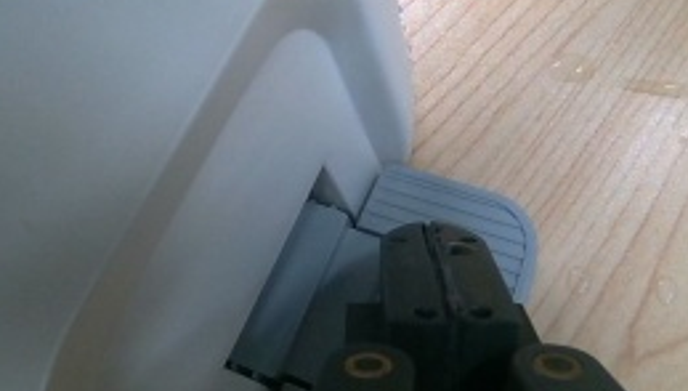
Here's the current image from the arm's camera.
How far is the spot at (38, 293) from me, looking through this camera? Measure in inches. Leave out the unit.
2
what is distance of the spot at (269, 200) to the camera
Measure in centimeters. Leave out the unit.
9
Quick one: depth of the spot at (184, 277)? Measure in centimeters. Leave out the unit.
7
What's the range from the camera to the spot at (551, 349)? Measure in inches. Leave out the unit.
3
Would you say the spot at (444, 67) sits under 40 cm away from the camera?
yes
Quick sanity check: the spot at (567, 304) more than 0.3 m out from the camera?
no
